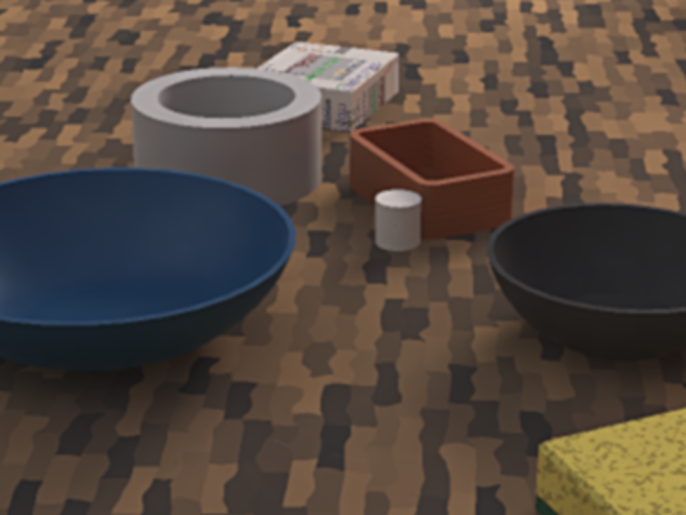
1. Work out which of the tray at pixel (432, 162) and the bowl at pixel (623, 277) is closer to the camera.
Looks like the bowl.
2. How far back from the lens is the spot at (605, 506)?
21.9 in, roughly.
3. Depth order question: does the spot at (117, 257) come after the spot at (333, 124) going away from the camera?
no
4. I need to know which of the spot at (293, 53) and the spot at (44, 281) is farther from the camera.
I'd go with the spot at (293, 53).
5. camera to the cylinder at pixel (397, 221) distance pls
The depth is 32.1 in.
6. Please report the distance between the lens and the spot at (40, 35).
Maybe 46.1 in.
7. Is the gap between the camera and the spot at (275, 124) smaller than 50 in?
yes
